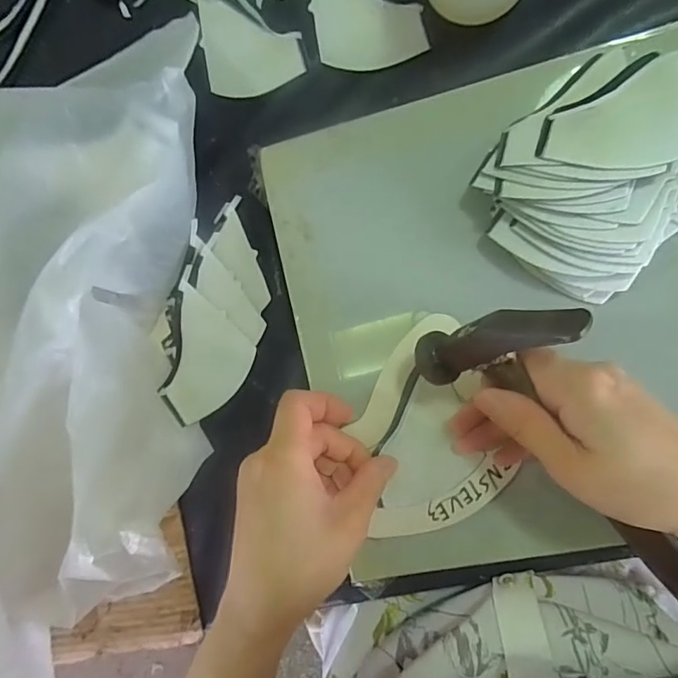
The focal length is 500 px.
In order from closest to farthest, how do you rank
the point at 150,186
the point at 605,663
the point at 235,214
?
the point at 605,663, the point at 150,186, the point at 235,214

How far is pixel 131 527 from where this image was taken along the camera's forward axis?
291mm

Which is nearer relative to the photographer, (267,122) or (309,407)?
(309,407)

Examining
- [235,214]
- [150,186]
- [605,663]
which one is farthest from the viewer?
[235,214]

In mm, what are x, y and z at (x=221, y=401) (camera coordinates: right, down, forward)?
(-82, 44, 351)

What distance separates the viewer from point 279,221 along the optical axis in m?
0.330

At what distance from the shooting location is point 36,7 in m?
0.386

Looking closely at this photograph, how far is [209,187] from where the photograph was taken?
350 mm

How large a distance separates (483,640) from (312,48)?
1.252 feet

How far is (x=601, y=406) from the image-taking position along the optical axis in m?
0.223

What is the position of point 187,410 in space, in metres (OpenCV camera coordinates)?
(-0.104, 0.049, 0.347)

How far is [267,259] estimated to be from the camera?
349 mm

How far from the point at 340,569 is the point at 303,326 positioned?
0.147 m

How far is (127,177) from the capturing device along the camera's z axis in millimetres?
306

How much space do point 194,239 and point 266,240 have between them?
4.8 cm

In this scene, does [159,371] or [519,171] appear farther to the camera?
[159,371]

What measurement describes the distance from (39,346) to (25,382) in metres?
0.024

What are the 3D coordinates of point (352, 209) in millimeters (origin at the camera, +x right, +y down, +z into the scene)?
(9, -82, 321)

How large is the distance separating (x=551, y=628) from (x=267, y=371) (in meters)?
0.233

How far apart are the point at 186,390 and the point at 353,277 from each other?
138 millimetres

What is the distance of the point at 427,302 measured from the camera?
0.317 meters

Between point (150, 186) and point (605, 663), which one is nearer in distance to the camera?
point (605, 663)

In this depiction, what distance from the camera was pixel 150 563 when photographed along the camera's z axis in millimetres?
299
